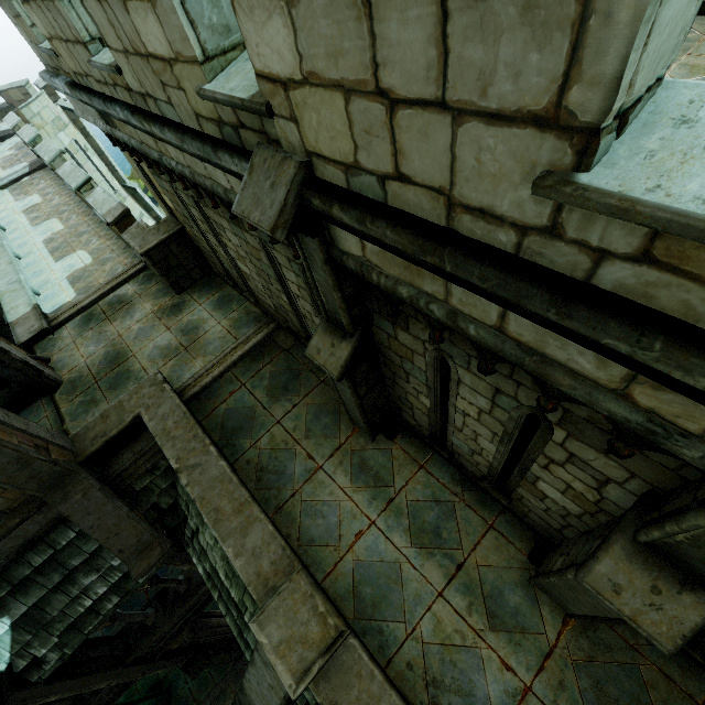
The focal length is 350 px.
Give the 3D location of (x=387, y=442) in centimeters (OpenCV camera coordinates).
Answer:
(62, 159, 626)

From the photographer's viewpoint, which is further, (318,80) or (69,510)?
(69,510)

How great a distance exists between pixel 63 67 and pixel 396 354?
738cm

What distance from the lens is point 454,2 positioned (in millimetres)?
1219

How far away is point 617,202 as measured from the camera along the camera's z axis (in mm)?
1226

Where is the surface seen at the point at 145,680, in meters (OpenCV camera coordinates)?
(-7.82, 12.41, 13.35)

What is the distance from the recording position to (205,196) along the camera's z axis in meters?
5.73

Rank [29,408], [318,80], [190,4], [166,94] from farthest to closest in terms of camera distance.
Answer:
[29,408]
[166,94]
[190,4]
[318,80]

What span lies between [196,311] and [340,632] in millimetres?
7711

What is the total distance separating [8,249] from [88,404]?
9.07 meters

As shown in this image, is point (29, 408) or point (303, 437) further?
point (29, 408)

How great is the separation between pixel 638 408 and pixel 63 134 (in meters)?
30.3

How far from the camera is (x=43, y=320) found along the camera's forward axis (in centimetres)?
970

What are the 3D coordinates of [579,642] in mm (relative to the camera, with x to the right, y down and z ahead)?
(2801, 3574, 4340)

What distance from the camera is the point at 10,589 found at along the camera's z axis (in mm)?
6445

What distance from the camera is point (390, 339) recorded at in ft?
13.8

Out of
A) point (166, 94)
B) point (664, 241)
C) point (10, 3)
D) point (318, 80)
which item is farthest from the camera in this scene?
point (10, 3)

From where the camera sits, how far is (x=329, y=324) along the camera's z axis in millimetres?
4379

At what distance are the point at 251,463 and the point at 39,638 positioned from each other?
5239 millimetres

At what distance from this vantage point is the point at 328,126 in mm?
2109

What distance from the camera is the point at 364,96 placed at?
1776mm

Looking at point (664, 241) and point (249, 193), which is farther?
point (249, 193)

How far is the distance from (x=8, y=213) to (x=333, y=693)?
21.9 meters
